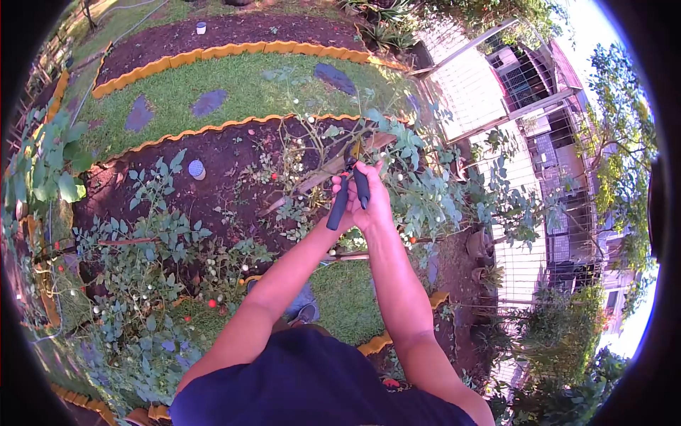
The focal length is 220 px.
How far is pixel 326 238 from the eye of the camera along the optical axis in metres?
0.457

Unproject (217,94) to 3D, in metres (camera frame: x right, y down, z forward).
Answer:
(-0.910, -0.900, 1.369)

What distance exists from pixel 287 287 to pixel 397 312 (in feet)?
0.691

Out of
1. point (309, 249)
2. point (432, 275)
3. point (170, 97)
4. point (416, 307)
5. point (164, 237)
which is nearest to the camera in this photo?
point (416, 307)

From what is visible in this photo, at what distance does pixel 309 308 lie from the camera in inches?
55.36

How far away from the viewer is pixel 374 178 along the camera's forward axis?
0.378 meters

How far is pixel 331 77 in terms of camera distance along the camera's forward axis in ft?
6.209

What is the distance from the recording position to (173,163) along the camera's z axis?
0.589 m

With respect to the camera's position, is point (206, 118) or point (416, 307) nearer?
point (416, 307)

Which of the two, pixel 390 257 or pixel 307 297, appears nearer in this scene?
pixel 390 257

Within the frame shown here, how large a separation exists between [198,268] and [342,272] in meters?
1.037

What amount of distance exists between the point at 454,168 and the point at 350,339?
7.767 ft

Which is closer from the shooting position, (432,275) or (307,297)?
(307,297)

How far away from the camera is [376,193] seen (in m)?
0.369

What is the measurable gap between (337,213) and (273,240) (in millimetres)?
985

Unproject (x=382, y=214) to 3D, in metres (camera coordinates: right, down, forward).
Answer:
(0.084, 0.010, 0.364)

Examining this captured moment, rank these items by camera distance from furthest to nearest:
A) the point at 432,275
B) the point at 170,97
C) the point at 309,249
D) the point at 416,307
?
1. the point at 432,275
2. the point at 170,97
3. the point at 309,249
4. the point at 416,307

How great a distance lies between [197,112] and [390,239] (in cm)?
164.7

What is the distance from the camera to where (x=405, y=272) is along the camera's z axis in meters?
0.357

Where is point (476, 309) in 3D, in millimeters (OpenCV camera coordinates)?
(2045, 1436, 2348)

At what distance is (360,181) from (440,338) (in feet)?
7.255

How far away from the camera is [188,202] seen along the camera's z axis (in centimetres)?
113.3

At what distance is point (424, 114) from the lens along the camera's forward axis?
8.754 ft
